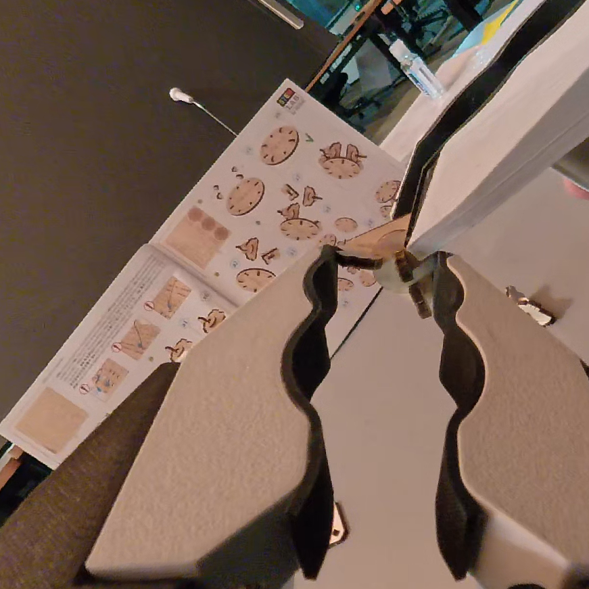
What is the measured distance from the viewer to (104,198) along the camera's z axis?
0.481 meters

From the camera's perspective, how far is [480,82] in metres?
0.140

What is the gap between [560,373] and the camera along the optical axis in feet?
0.279

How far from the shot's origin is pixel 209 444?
0.269 feet

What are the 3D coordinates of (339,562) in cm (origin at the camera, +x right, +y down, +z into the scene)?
(2.6, 13.3, 26.7)

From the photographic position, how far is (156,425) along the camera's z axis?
0.087 m

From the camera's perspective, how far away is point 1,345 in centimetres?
46.9

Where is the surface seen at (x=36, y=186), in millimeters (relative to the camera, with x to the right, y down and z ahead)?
(-197, -86, 488)

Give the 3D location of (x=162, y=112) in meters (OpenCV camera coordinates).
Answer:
(-0.102, -0.152, 0.492)

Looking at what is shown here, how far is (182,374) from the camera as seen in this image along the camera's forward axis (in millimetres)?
97

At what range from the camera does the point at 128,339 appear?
1.472 feet

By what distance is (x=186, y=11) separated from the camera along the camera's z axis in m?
0.509
